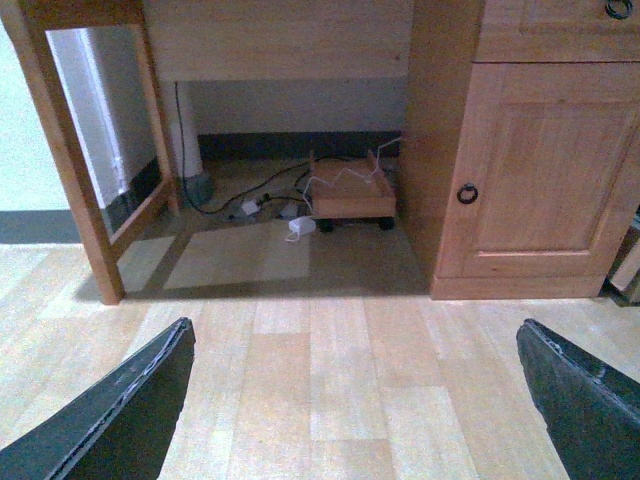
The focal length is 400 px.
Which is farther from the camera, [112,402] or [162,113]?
[162,113]

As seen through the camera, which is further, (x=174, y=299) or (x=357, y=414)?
(x=174, y=299)

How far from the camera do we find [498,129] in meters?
0.764

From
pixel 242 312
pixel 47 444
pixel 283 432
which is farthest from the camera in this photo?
pixel 242 312

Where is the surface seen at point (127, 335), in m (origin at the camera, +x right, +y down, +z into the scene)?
(-0.420, 0.198, 0.863)

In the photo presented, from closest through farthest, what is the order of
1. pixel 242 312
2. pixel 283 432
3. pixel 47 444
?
pixel 47 444 < pixel 283 432 < pixel 242 312

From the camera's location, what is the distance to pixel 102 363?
0.796m

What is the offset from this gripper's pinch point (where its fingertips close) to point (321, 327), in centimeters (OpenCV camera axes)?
(-0.5, 16.2, 78.8)

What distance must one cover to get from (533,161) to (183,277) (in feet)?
2.840

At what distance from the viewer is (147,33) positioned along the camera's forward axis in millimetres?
1058

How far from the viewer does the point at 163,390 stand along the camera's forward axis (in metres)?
0.084

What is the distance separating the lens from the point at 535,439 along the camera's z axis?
2.143 feet

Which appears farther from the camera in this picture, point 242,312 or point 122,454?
point 242,312

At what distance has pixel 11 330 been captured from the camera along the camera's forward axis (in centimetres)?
87.0

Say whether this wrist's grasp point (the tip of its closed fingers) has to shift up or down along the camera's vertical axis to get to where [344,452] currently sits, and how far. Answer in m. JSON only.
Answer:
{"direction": "down", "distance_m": 0.313}

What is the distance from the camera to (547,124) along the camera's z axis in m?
0.760

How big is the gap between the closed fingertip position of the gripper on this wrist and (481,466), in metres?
0.658

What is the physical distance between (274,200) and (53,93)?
785mm

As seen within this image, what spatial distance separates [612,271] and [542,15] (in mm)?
636

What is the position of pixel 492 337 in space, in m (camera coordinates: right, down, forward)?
(0.370, 0.199, 0.852)

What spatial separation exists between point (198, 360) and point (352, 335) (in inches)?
12.80

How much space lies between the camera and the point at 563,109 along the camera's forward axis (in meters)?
0.746

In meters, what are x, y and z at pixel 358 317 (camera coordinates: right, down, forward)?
(0.088, 0.167, 0.916)

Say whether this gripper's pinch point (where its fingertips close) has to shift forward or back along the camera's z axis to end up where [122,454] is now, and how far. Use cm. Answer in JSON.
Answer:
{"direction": "back", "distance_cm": 2.9}

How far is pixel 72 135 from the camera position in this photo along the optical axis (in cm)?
77.9

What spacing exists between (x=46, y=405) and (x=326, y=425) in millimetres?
505

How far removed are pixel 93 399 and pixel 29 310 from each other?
1.078 m
